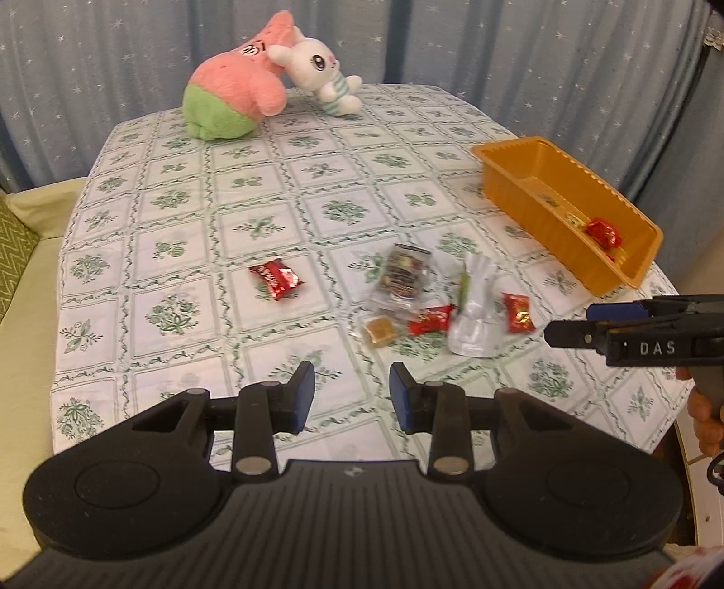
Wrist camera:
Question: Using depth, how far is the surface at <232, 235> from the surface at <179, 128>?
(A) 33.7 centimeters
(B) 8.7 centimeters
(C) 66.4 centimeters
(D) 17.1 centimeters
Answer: (A)

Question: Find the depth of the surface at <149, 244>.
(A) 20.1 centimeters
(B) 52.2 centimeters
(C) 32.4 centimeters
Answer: (C)

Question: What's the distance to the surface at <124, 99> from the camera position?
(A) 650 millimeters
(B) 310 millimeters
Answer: (A)

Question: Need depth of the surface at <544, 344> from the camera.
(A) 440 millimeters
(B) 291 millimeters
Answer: (B)

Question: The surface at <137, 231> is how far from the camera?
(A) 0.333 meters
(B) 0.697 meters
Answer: (A)

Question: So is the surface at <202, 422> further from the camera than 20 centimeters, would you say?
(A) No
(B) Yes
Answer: (A)

